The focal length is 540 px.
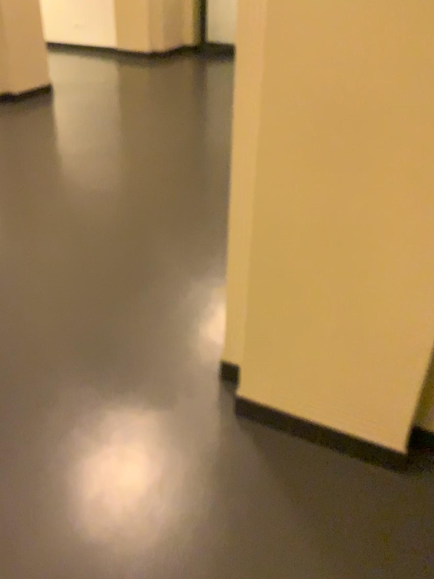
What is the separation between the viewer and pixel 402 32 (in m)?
1.07

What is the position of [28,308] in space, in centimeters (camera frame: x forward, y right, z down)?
(238, -84, 8)

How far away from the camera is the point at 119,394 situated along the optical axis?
1950mm

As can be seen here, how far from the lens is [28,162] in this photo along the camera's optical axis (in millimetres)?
3989

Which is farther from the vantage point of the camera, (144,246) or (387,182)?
(144,246)

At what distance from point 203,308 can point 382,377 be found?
1.07 m

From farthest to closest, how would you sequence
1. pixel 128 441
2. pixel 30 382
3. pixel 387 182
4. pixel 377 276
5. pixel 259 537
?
pixel 30 382, pixel 128 441, pixel 259 537, pixel 377 276, pixel 387 182

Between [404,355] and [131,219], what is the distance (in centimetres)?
210

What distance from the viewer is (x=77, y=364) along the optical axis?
6.81ft

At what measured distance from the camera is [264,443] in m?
1.77

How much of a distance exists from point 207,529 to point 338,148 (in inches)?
42.5

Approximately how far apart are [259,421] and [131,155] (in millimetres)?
2909

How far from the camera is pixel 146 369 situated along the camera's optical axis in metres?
2.07

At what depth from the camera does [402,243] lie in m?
1.29

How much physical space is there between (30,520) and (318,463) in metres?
0.87

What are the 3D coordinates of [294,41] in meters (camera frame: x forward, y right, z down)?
(1.19, 0.17, -0.56)

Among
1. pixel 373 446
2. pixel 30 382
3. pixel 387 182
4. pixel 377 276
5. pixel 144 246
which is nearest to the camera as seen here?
pixel 387 182

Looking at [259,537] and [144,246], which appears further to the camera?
[144,246]

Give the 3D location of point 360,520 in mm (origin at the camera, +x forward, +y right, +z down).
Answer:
(1551, 409, 657)

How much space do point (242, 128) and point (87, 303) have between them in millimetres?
1252

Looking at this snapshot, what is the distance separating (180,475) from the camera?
1660mm

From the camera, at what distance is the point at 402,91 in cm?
113

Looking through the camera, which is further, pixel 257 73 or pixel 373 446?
pixel 373 446
